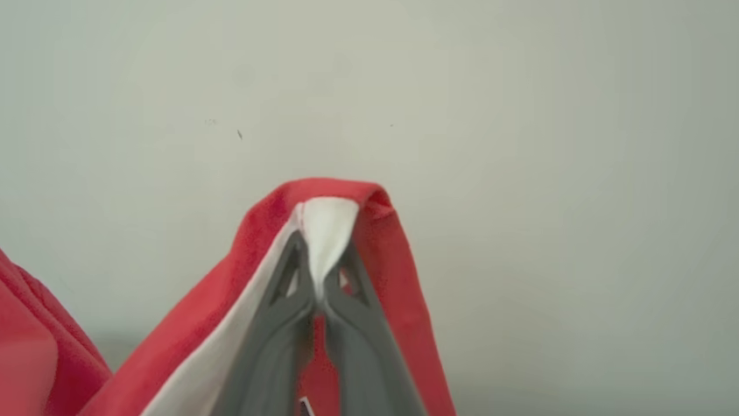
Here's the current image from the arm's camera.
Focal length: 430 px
Question: What's the depth to the plain pale wall at (561, 57)?
Answer: Approx. 32.0 cm

Question: Which is farther from the spot the photo was taken from, pixel (46, 72) or pixel (193, 17)?
Answer: Pixel (46, 72)

Question: Between pixel (193, 17) and the plain pale wall at (561, 57), what's the distance?
Answer: Approx. 32.4 cm

Question: How far does the camera sit from pixel (713, 184)?
Answer: Approx. 32.5 cm

Question: Pixel (628, 279) is how far from pixel (46, 72)?
Answer: Approx. 63.8 cm

